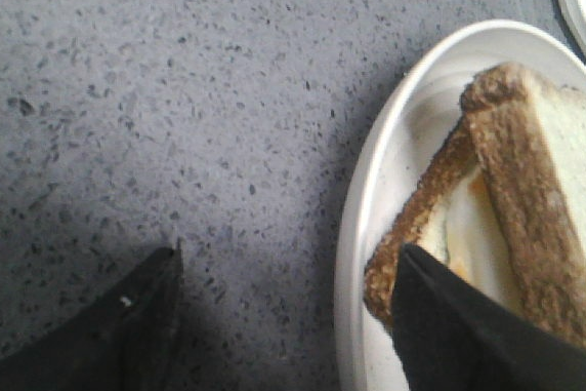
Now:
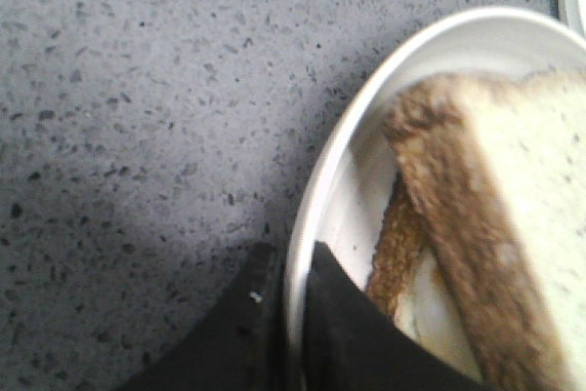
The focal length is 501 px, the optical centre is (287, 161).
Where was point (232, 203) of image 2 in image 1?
[309, 88]
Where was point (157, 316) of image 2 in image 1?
[260, 158]
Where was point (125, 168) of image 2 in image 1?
[240, 46]
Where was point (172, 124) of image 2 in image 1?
[270, 21]
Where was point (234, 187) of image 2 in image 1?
[311, 76]
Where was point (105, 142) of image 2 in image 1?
[227, 24]
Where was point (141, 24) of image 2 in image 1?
out of view
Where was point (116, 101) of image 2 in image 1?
out of view
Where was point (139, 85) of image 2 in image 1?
out of view
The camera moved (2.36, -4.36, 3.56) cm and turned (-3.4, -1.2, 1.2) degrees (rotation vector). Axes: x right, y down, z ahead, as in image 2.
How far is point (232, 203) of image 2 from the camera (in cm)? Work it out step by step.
In image 1: (309, 88)
Lens distortion: small
Corrected for the turn = (309, 88) rotated by (3.4, 1.2, -1.2) degrees = (318, 57)
Disparity in y = 57 − 203 = -146 px
Pixels from centre = 57 − 161 = -104 px
Depth = (focal length × move down − pixels from centre × move ahead) / disparity = (501 × (-4.36) − (-104) × 3.56) / (-146) = (-2184.36 − (-370.24)) / (-146) = -1814.12 / (-146) = 12.4 cm
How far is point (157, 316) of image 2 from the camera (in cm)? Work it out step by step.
In image 1: (260, 158)
Lens distortion: small
Corrected for the turn = (260, 158) rotated by (3.4, 1.2, -1.2) degrees = (270, 129)
Disparity in y = 129 − 316 = -187 px
Pixels from centre = 129 − 161 = -32 px
Depth = (focal length × move down − pixels from centre × move ahead) / disparity = (501 × (-4.36) − (-32) × 3.56) / (-187) = (-2184.36 − (-113.92)) / (-187) = -2070.44 / (-187) = 11.1 cm
